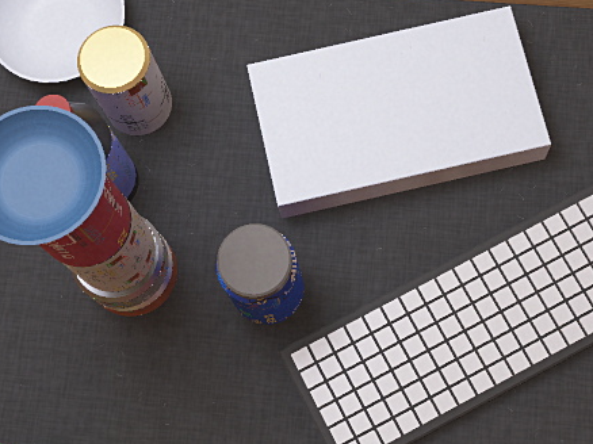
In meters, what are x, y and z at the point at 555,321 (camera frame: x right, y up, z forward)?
(0.237, -0.091, 1.036)

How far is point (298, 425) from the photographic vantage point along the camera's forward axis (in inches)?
41.04

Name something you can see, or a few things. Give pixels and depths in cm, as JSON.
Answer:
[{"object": "jar", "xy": [260, 274], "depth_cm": 95.2}, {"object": "bowl", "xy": [50, 14], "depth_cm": 116.3}, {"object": "can", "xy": [125, 80], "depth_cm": 101.0}]

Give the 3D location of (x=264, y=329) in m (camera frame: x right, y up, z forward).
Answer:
(-0.030, -0.101, 1.068)

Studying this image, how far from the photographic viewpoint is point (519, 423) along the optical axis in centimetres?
102.9

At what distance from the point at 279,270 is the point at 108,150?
18.6 centimetres

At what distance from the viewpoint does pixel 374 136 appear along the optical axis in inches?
41.79

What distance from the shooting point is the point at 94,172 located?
2.623 feet

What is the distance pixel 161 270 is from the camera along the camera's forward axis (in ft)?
3.362

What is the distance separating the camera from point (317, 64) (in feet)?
3.557

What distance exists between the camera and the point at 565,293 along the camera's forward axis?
1040mm

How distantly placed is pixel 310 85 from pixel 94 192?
0.343 meters

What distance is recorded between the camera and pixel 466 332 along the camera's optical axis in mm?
1040

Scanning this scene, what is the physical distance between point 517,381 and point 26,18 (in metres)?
0.606

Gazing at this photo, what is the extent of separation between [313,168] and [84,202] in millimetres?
311
